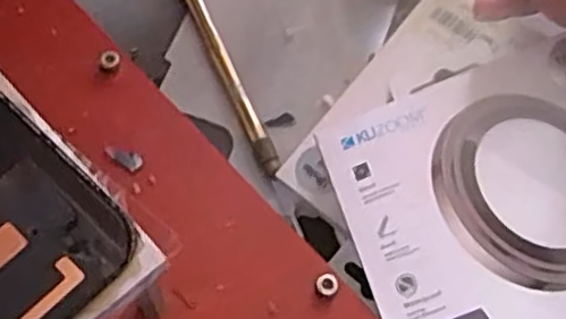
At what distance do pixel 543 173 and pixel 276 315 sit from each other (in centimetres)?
9.6

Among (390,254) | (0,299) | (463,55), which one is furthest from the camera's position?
(463,55)

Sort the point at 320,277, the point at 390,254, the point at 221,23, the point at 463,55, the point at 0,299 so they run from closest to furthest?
the point at 0,299 < the point at 320,277 < the point at 390,254 < the point at 463,55 < the point at 221,23

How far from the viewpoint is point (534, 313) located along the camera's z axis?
22.3 centimetres

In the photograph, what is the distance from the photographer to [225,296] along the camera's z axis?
0.214m

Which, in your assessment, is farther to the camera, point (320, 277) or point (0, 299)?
point (320, 277)

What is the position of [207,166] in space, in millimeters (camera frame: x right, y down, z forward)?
(-23, 2, 233)

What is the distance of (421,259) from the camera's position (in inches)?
9.34

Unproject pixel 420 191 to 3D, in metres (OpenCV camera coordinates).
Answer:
(0.046, 0.011, 0.246)

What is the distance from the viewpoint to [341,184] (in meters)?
0.256

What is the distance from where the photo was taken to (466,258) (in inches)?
9.17

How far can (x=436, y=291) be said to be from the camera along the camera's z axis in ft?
0.763

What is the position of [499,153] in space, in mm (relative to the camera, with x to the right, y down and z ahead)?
(71, -2, 240)

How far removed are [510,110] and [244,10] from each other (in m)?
0.148

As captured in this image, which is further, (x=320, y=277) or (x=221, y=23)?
(x=221, y=23)

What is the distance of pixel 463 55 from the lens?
281 mm

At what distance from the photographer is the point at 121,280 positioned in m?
0.161

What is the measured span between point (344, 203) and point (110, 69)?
0.288 feet

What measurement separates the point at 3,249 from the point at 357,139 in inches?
5.31

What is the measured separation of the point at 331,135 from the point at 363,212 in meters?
0.031

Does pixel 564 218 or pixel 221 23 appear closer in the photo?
pixel 564 218

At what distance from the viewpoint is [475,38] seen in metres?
0.284

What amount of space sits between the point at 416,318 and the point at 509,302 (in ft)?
0.096
